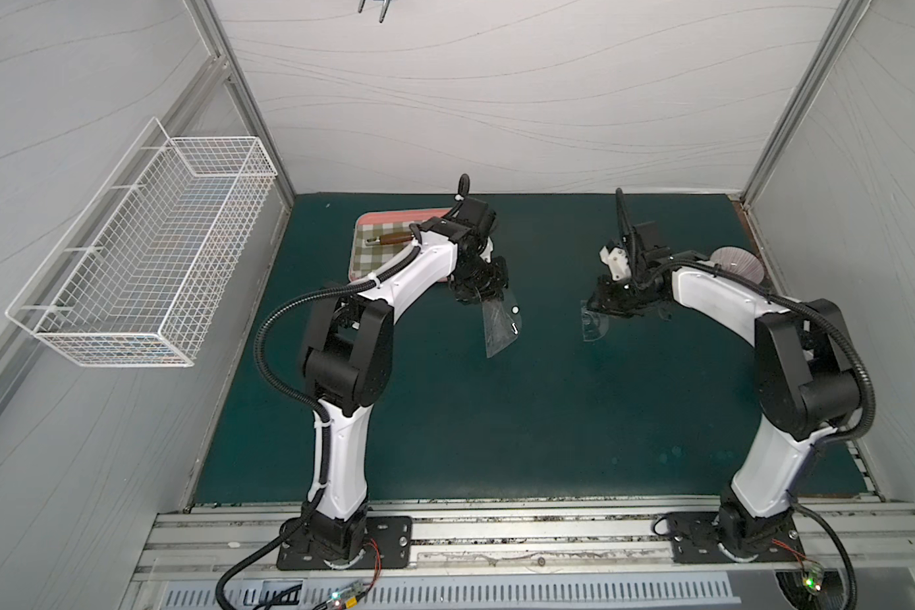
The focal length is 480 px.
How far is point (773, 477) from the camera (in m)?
0.589
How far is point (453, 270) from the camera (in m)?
0.702
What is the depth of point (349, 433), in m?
0.576
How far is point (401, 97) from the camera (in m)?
1.060
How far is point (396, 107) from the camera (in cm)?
105.6
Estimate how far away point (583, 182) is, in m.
1.238
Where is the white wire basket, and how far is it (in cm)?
(138, 274), 69.3 cm
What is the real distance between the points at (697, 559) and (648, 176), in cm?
81.4
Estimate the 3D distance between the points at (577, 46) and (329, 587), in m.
1.024
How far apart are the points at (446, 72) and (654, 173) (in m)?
0.583
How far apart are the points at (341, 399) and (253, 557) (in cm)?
27.2
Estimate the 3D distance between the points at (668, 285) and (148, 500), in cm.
87.3
